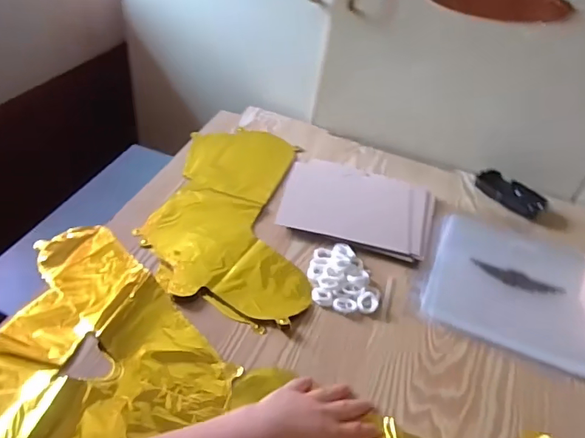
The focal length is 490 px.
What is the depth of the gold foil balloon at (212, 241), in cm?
73.2
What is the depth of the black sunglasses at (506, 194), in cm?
79.2
